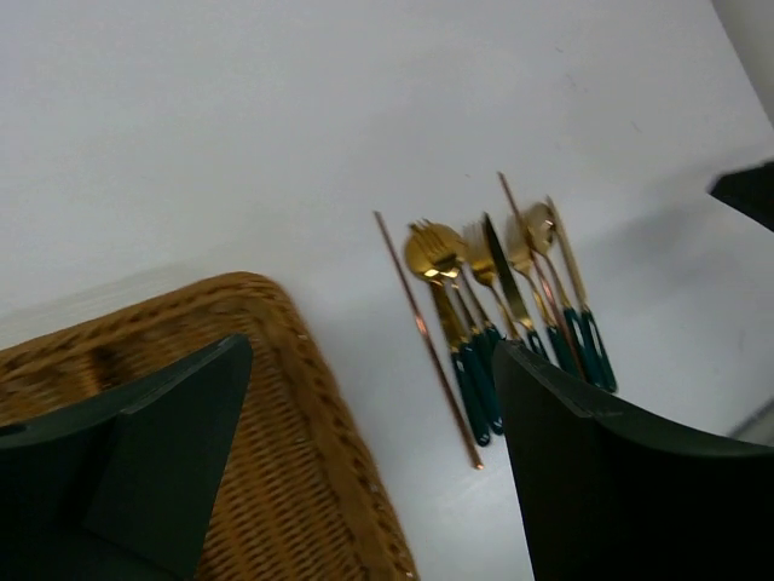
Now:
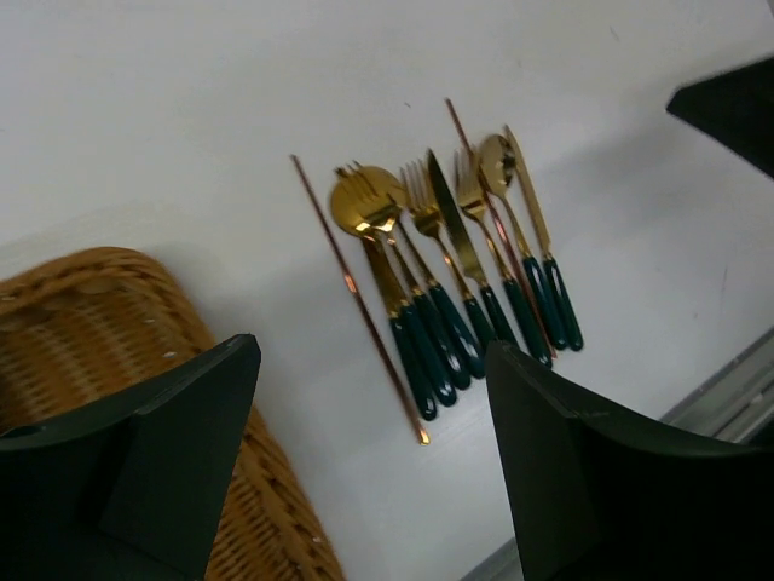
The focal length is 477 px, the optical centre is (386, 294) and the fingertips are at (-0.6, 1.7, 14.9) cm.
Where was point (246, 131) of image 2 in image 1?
[340, 190]
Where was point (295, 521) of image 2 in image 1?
[379, 517]
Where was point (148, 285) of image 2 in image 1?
[274, 304]
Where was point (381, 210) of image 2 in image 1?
[447, 258]
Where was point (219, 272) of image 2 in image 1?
[317, 301]
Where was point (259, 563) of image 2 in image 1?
[333, 566]
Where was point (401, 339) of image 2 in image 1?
[461, 372]
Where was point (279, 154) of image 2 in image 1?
[365, 209]
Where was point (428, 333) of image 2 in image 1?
[484, 368]
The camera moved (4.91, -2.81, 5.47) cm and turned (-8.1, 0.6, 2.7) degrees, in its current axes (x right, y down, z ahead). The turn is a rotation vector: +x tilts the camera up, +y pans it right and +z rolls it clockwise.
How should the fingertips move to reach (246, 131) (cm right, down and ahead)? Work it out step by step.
In image 1: (340, 190)
Lens distortion: small
Without the rotation = (340, 190) rotated by (8.1, -0.6, -2.7) degrees = (326, 119)
Parallax in x = 326 - 246 = 80 px
Pixels from centre = 326 - 386 = -60 px
Depth = (focal length * move right - pixels from centre * move ahead) / parallax = (477 * 4.91 - (-60) * 5.47) / 80 = (2342.07 - (-328.2)) / 80 = 2670.27 / 80 = 33.4 cm
Right of the camera = (x - centre x) * depth / focal length = (246 - 386) * 33.4 / 477 = -9.8 cm
Down from the camera = (y - centre y) * depth / focal length = (131 - 294) * 33.4 / 477 = -11.4 cm
Offset = (right, down, depth) - fingertips = (-9.8, -11.4, 33.4) - (-0.6, 1.7, 14.9) = (-9.2, -13.1, 18.5) cm
Between the fingers? no
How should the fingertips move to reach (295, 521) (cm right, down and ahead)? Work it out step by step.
In image 1: (379, 517)
Lens distortion: small
Without the rotation = (379, 517) rotated by (8.1, -0.6, -2.7) degrees = (383, 440)
Parallax in x = 383 - 295 = 88 px
Pixels from centre = 383 - 386 = -3 px
Depth = (focal length * move right - pixels from centre * move ahead) / parallax = (477 * 4.91 - (-3) * 5.47) / 88 = (2342.07 - (-16.41)) / 88 = 2358.48 / 88 = 26.8 cm
Right of the camera = (x - centre x) * depth / focal length = (295 - 386) * 26.8 / 477 = -5.1 cm
Down from the camera = (y - centre y) * depth / focal length = (521 - 294) * 26.8 / 477 = 12.8 cm
Offset = (right, down, depth) - fingertips = (-5.1, 12.8, 26.8) - (-0.6, 1.7, 14.9) = (-4.5, 11.1, 11.9) cm
Between the fingers? no
